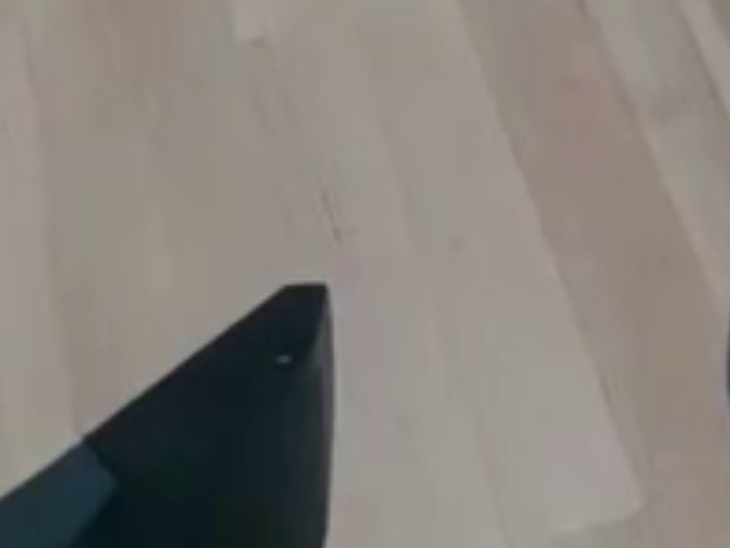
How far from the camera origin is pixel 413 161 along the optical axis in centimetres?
47.1

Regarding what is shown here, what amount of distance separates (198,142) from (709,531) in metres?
0.251

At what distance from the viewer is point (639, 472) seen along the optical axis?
404 mm

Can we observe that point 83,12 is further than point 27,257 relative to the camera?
Yes

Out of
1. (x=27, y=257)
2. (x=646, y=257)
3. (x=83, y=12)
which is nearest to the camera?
(x=646, y=257)

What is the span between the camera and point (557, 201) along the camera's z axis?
1.477ft

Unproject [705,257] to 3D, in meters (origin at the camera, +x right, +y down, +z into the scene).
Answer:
(0.123, -0.007, 0.428)

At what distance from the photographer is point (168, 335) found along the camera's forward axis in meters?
0.465

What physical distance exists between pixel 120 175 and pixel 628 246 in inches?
8.26

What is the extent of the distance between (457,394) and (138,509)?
0.365m

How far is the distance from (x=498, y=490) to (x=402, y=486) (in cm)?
3.3

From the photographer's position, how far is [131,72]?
0.520 metres

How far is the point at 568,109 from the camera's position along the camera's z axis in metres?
0.464

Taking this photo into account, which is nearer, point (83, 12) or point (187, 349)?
point (187, 349)

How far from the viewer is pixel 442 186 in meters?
0.463

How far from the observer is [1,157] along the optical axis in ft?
1.696

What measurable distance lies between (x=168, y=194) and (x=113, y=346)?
66 mm

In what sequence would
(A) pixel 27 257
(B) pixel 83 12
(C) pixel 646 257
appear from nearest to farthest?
1. (C) pixel 646 257
2. (A) pixel 27 257
3. (B) pixel 83 12

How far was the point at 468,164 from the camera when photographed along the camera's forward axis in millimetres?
464

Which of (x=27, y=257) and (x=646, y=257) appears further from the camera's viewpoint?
(x=27, y=257)

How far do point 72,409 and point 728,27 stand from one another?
29.4 centimetres

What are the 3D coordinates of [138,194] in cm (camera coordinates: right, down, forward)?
(-9.2, -3.4, 49.3)

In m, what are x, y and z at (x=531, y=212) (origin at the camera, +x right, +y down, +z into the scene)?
(0.063, -0.024, 0.450)
